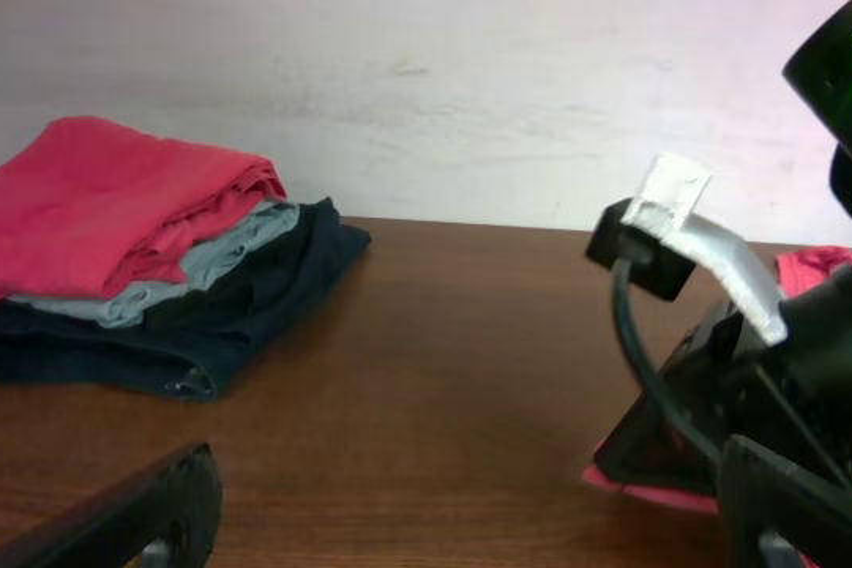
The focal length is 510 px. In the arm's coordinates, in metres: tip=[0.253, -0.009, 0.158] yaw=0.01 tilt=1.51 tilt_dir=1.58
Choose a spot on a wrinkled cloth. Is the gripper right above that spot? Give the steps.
Wrinkled cloth: at (177, 360)
Going straight down, the gripper lands: below the image
Error right in the image ≈ -0.184 m
Error up in the image ≈ 0.203 m
Image right, in the arm's axes = (cos(yaw), sin(yaw)) = (cos(0.01), sin(0.01)) = (1.000, 0.010)
Image up, in the arm's axes = (-sin(yaw), cos(yaw)) = (-0.010, 1.000)
Move = error right × image right + error up × image up = -0.184 × (1.000, 0.010) + 0.203 × (-0.010, 1.000) = (-0.186, 0.201) m
New position = tip + move = (0.253, -0.009) + (-0.186, 0.201) = (0.067, 0.192) m
Distance to move = √((-0.186)² + 0.201²) = 0.274 m
Lined up (within 0.02 m)? 0.274 ≥ 0.02, so no
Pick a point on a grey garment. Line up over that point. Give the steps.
Grey garment: at (215, 254)
Going straight down, the gripper lands: below the image
Error right in the image ≈ -0.192 m
Error up in the image ≈ 0.293 m
Image right, in the arm's axes = (cos(yaw), sin(yaw)) = (cos(0.01), sin(0.01)) = (1.000, 0.010)
Image up, in the arm's axes = (-sin(yaw), cos(yaw)) = (-0.010, 1.000)
Move = error right × image right + error up × image up = -0.192 × (1.000, 0.010) + 0.293 × (-0.010, 1.000) = (-0.195, 0.291) m
New position = tip + move = (0.253, -0.009) + (-0.195, 0.291) = (0.058, 0.282) m
Distance to move = √((-0.195)² + 0.291²) = 0.350 m
Already lined up (within 0.02 m)? 0.350 ≥ 0.02, so no
